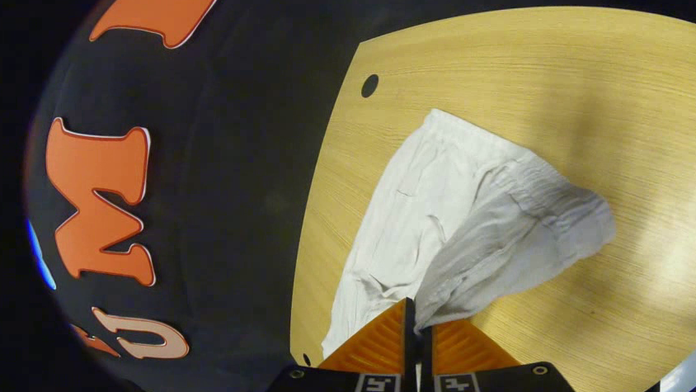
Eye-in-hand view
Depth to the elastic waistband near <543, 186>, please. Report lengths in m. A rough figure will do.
0.19 meters
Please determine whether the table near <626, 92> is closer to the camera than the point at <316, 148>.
yes
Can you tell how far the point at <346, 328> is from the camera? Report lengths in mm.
463 millimeters
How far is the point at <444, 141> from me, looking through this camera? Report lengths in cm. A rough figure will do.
31 centimeters
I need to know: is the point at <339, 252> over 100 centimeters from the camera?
no
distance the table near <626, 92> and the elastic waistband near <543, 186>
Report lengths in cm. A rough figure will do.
15 centimeters
